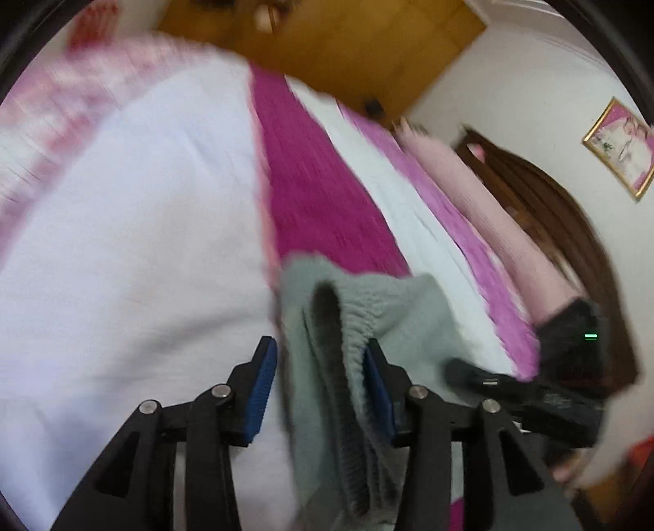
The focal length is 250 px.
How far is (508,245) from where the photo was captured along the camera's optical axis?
2.735ft

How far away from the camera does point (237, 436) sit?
0.059 m

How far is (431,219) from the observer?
1.784 ft

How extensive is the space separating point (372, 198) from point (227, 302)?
0.324 m

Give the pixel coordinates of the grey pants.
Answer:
[359,326]

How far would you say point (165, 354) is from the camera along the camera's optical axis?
4.15 inches

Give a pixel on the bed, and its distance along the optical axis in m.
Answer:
(122,245), 0.119 m

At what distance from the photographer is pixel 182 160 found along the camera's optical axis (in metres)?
0.188

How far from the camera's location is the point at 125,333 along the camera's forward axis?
9.7cm

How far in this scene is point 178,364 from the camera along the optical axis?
0.351 ft

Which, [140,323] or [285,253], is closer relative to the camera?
[140,323]

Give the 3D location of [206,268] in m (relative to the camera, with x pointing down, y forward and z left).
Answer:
(-0.006, 0.149, 0.071)

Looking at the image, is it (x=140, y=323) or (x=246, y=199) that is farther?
(x=246, y=199)

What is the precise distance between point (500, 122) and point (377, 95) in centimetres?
141.7

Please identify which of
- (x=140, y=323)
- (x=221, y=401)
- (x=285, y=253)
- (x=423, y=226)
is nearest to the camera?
(x=221, y=401)

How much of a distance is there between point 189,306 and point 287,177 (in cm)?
20.4

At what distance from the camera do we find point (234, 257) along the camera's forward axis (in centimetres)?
16.8

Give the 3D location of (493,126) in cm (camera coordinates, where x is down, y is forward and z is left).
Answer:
(-134.4, 149.1, -155.2)

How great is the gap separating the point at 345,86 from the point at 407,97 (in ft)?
2.609
